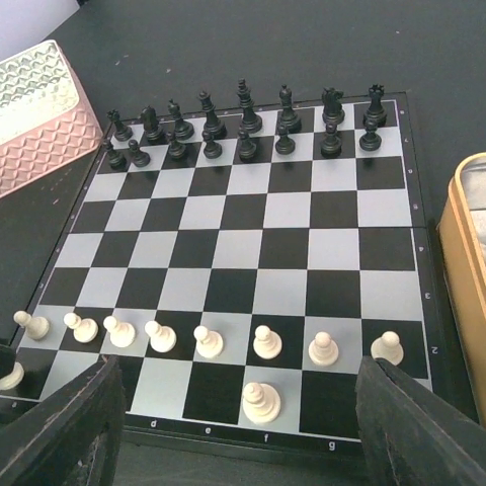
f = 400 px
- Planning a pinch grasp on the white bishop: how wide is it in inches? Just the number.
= 0.8
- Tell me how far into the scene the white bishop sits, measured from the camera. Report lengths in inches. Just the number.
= 7.7
